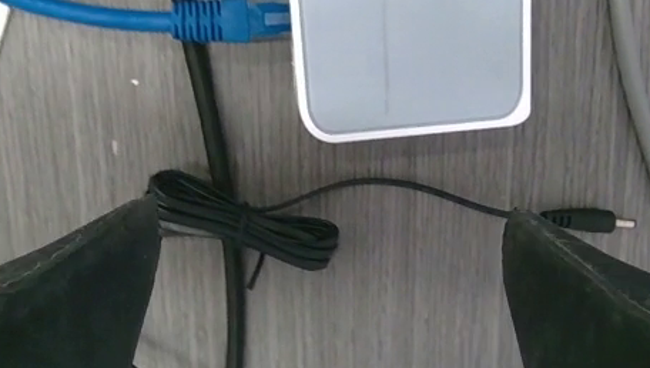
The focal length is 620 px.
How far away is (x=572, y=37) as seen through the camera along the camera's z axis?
0.20 meters

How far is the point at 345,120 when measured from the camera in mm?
180

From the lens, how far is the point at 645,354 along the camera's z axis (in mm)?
80

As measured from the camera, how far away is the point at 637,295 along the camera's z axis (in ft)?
0.29

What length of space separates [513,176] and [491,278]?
0.04m

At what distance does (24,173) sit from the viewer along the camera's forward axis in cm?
19.7

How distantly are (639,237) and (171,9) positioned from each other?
0.18 meters

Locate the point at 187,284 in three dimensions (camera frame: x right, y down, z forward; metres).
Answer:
(-0.046, 0.034, 0.211)

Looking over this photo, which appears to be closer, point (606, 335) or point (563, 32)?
point (606, 335)

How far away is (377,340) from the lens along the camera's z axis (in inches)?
8.81

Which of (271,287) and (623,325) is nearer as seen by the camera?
(623,325)

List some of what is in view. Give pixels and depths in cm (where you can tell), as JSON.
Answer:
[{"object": "grey cable", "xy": [639, 89]}, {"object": "small barrel connector", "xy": [583, 221]}, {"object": "ribbed blue plug", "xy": [227, 20], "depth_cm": 17.6}]

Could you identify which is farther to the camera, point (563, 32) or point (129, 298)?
point (563, 32)

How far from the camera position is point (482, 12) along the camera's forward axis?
175 millimetres

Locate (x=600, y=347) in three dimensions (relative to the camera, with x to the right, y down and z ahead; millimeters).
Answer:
(42, 25, 94)

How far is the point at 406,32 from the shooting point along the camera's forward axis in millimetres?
174

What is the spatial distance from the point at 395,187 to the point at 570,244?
101mm

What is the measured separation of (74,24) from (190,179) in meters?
0.06
